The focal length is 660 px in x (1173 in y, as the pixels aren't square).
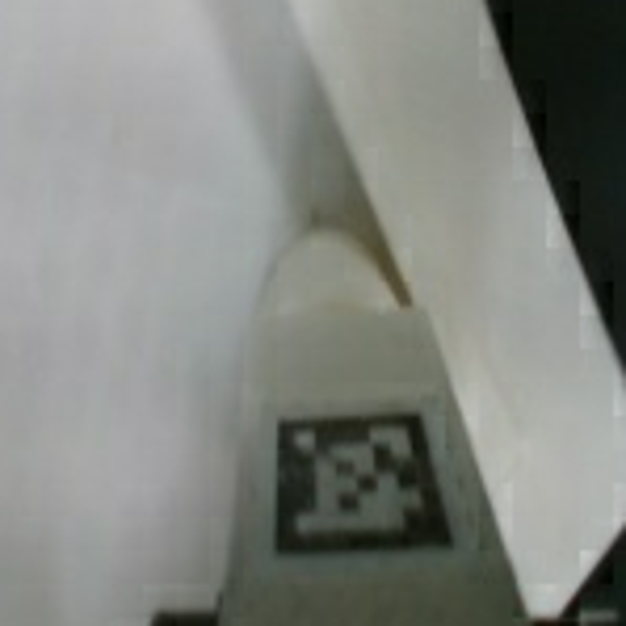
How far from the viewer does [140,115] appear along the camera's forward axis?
0.462ft

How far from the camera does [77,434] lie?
0.149 metres

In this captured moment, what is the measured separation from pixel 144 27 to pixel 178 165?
0.68 inches

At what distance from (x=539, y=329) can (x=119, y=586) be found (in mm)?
98

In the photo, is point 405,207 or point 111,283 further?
point 111,283

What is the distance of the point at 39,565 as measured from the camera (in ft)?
0.501

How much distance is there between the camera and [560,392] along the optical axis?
5.11 inches

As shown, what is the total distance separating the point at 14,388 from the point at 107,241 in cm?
2.8

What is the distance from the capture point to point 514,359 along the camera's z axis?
129mm

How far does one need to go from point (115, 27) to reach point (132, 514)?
0.061m

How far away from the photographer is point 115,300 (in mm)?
146

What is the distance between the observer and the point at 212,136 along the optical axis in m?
0.142

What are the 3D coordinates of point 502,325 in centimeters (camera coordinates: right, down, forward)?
(3.6, 0.1, 12.8)

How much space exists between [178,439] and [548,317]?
0.264 ft

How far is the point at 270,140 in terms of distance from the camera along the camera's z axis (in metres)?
0.143

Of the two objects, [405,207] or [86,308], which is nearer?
[405,207]

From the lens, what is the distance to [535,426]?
131 mm

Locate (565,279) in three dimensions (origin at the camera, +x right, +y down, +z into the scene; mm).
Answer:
(48, -4, 126)

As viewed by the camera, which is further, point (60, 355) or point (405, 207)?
point (60, 355)

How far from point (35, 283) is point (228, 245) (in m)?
0.042

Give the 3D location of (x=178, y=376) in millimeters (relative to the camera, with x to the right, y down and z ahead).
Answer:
(-30, 8, 148)
